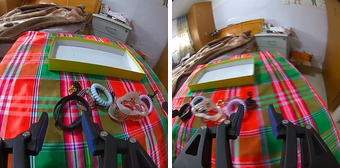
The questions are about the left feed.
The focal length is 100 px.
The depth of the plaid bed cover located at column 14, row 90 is 15.9 centimetres.
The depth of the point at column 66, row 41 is 32.3 centimetres.
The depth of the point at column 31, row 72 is 20.4 centimetres.
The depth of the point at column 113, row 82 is 24.8 centimetres.
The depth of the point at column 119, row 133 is 16.0 centimetres.
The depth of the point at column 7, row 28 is 42.0 centimetres.
